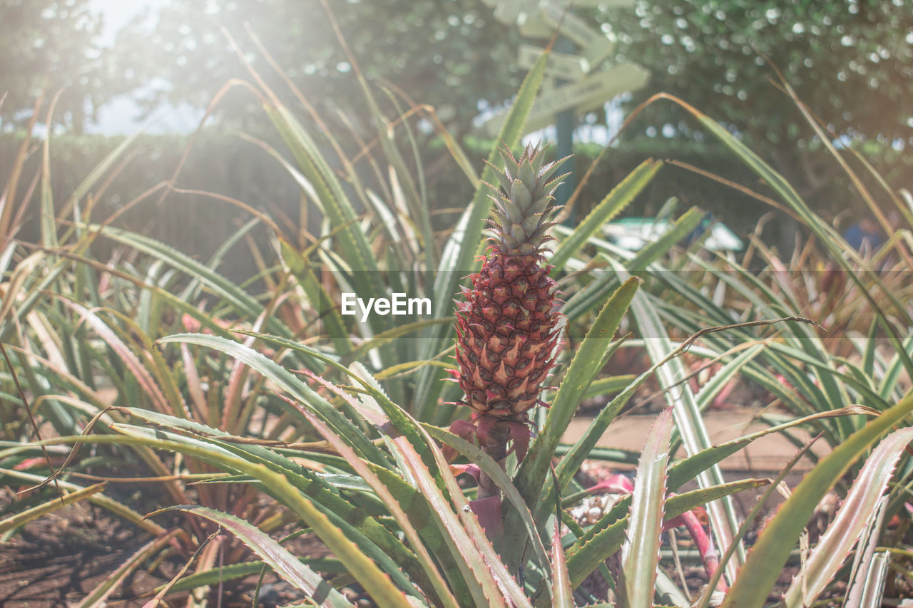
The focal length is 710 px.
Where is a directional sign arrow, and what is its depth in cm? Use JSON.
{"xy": [578, 96], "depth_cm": 281.6}
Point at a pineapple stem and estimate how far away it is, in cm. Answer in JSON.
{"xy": [496, 452], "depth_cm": 67.8}
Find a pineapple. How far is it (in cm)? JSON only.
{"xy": [511, 296], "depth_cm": 61.8}
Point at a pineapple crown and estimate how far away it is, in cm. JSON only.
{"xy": [524, 200], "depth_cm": 63.0}
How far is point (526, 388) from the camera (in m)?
0.64
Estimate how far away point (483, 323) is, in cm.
62.7
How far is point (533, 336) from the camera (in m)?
0.62
